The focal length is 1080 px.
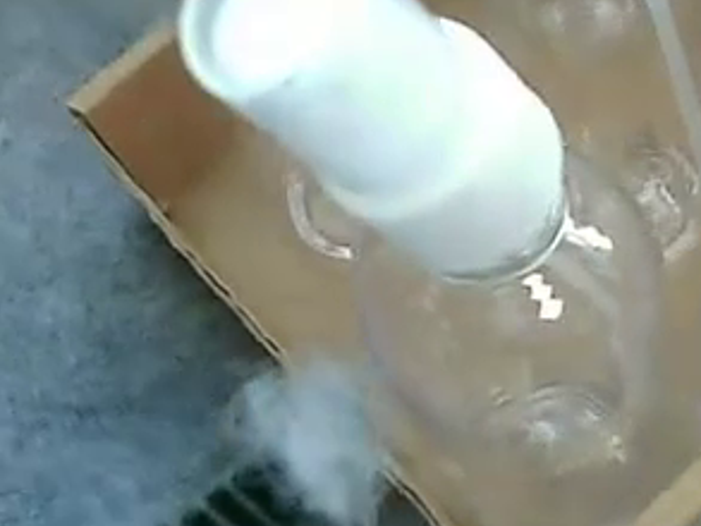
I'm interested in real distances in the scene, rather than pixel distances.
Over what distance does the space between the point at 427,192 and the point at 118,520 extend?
0.507 feet

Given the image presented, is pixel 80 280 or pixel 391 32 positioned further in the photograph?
pixel 80 280

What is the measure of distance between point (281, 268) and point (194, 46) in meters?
0.152

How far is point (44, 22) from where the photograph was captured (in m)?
0.323

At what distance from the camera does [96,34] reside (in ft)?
1.034

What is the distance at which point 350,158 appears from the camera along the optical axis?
10.8 cm

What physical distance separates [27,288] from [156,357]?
0.044 meters

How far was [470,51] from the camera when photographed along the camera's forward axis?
4.40 inches

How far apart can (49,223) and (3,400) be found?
0.049 m

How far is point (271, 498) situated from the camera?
11.1 centimetres

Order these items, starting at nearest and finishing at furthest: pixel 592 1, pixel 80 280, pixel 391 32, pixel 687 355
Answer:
1. pixel 391 32
2. pixel 592 1
3. pixel 687 355
4. pixel 80 280

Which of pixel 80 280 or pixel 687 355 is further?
pixel 80 280

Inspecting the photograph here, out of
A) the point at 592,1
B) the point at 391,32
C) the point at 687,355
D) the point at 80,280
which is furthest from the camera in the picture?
the point at 80,280

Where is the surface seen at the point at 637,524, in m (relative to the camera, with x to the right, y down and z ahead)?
(0.044, 0.041, 0.166)

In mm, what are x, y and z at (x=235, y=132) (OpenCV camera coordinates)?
(-29, -33, 275)

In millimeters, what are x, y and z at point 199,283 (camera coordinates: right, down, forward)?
(-37, 5, 265)

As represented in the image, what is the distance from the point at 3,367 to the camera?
268mm

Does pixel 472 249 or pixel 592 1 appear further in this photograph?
pixel 592 1

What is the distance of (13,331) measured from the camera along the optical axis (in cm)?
27.3

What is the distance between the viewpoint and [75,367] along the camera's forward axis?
0.861 ft

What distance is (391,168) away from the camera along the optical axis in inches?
4.30

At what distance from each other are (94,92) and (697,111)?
0.131 metres

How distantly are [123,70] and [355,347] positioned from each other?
81 mm
